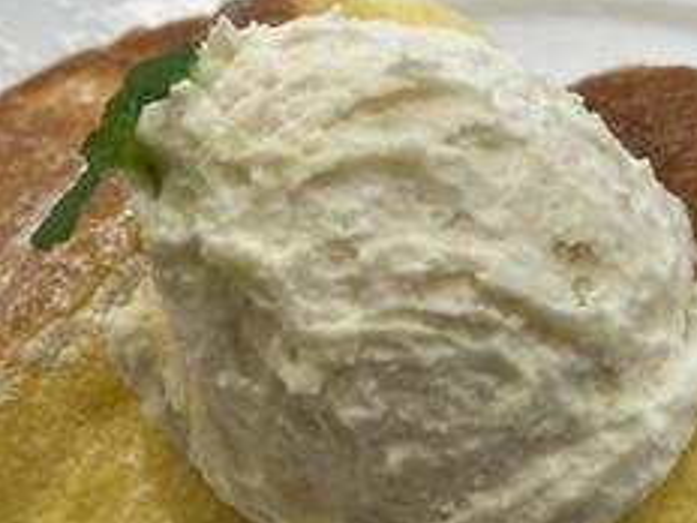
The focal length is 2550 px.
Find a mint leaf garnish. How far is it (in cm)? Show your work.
Position in the image: (118, 139)
Opposite edges: (43, 247), (187, 40)
Size in pixels = sqrt((187 - 43)^2 + (247 - 40)^2) = 252 px
Real size: about 2.7 cm
Depth = focal length * real size / size in pixels = 2550 * 2.7 / 252 = 27.3 cm
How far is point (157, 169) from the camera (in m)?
0.28
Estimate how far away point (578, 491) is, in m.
0.28
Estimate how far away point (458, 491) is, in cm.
27.7
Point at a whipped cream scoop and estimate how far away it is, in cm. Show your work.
Position in the image: (413, 302)
Opposite edges: (142, 121), (671, 470)
Size in pixels = sqrt((671 - 142)^2 + (470 - 121)^2) = 634 px
Real size: about 6.8 cm
Depth = focal length * real size / size in pixels = 2550 * 6.8 / 634 = 27.4 cm
